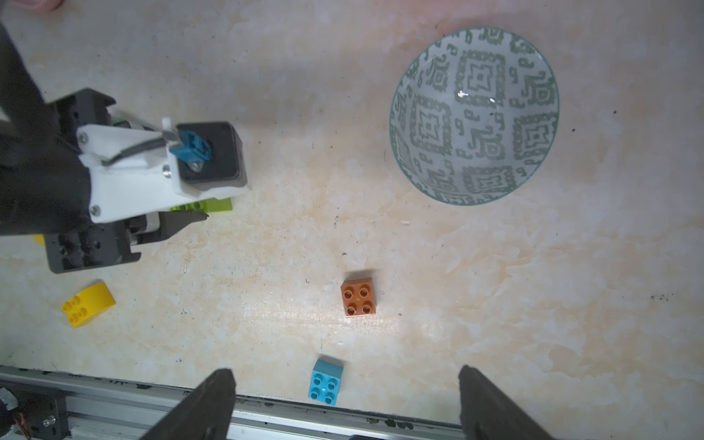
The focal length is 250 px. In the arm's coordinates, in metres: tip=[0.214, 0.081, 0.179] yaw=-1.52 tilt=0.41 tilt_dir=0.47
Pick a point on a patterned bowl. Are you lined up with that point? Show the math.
Patterned bowl: at (474, 114)
Where the gripper would land: (377, 269)
Gap right in the image ≈ 0.082 m
Gap up in the image ≈ 0.135 m
Image right, in the arm's axes = (cos(yaw), sin(yaw)) = (cos(-1.52), sin(-1.52)) = (0.051, -0.999)
Image up, in the arm's axes = (-sin(yaw), cos(yaw)) = (0.999, 0.051)
Move = gap right × image right + gap up × image up = 0.082 × (0.051, -0.999) + 0.135 × (0.999, 0.051) = (0.139, -0.075) m
Target = tip + move = (0.214, 0.081) + (0.139, -0.075) = (0.353, 0.006) m
Length of the move = √(0.139² + (-0.075)²) = 0.158 m
Lined up (within 0.02 m)? 0.158 ≥ 0.02, so no
